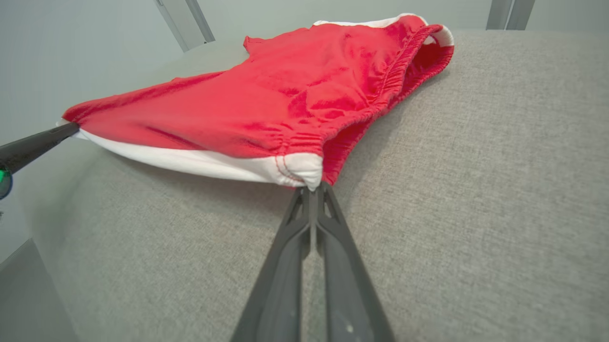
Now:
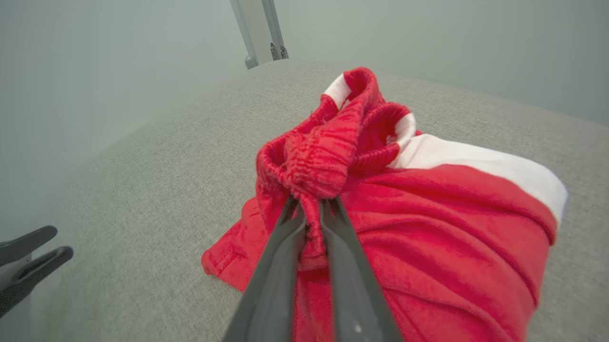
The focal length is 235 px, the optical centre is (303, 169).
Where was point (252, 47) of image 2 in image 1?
[185, 44]
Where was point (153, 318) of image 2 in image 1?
[126, 168]
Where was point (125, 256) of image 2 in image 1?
[100, 156]
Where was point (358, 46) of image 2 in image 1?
[275, 26]
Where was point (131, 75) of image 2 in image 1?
[72, 80]
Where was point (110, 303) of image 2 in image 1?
[95, 177]
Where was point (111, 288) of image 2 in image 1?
[93, 172]
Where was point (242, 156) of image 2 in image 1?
hidden
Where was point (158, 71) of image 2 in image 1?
[97, 74]
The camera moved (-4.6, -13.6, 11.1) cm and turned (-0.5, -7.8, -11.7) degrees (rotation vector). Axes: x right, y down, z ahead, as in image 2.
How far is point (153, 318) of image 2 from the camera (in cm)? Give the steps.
Match in image 1: (126, 168)
Lens distortion: small
With the camera's turn undone = (126, 168) rotated by (0.5, 7.8, 11.7) degrees = (175, 136)
Shift in y = 136 - 318 = -182 px
Pixels from centre = 136 - 169 = -33 px
Depth = (focal length * move down - pixels from centre * move ahead) / shift = (235 * (-13.6) - (-33) * 11.1) / (-182) = (-3196 - (-366.3)) / (-182) = -2829.7 / (-182) = 15.5 cm
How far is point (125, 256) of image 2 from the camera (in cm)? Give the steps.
Match in image 1: (100, 156)
Lens distortion: small
With the camera's turn undone = (100, 156) rotated by (0.5, 7.8, 11.7) degrees = (156, 121)
Shift in y = 121 - 256 = -135 px
Pixels from centre = 121 - 169 = -48 px
Depth = (focal length * move down - pixels from centre * move ahead) / shift = (235 * (-13.6) - (-48) * 11.1) / (-135) = (-3196 - (-532.8)) / (-135) = -2663.2 / (-135) = 19.7 cm
